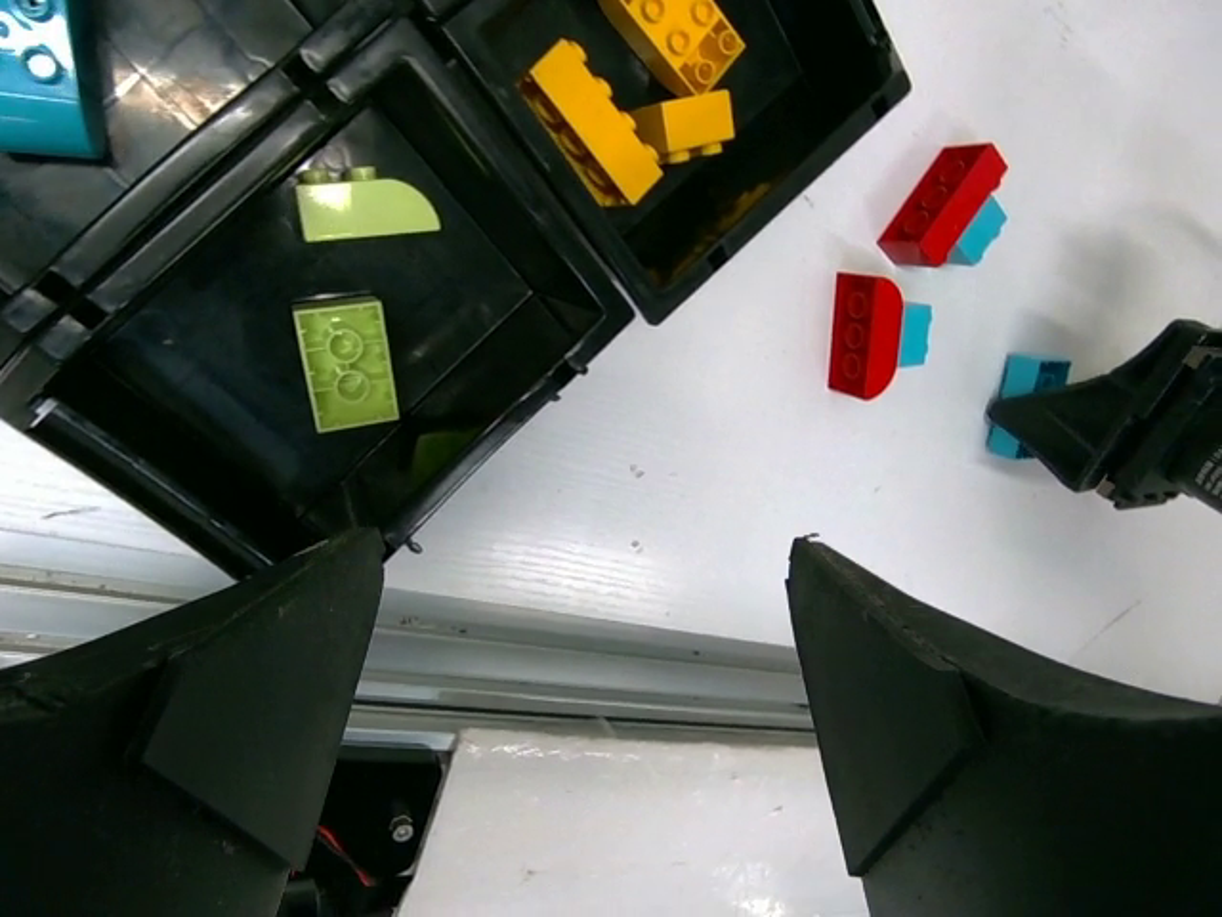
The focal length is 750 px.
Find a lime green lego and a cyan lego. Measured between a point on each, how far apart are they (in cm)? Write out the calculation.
Lime green lego: at (340, 333), depth ≈ 28.1 cm
Cyan lego: at (982, 234), depth ≈ 38.8 cm
Difference in the image plane ≈ 30.4 cm
Depth difference = 38.8 − 28.1 = 10.7 cm
Straight-line distance = √(difference in the image plane² + depth difference²) = √(30.4² + 10.7²) = 32.2 cm
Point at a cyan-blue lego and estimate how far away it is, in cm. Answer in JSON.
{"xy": [48, 56], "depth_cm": 21.5}
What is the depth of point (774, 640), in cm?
45.9
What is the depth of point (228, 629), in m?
0.092
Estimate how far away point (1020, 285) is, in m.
0.452
